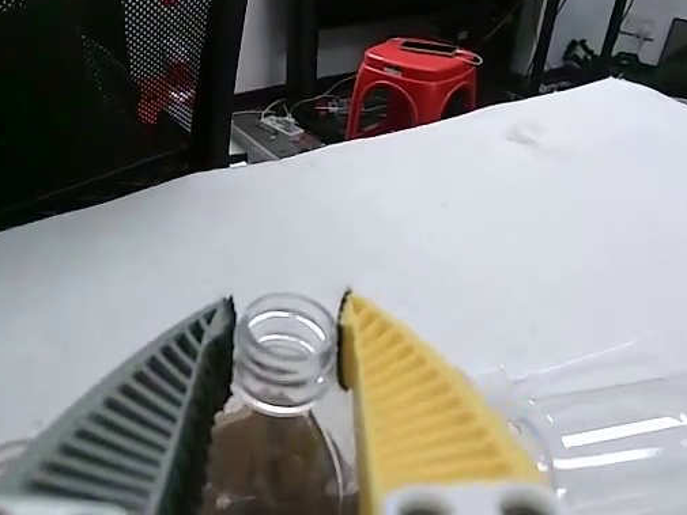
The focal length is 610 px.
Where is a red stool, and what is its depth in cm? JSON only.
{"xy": [429, 76], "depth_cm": 157.9}
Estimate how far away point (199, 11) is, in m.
0.459
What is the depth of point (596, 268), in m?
0.322
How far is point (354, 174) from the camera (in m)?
0.407
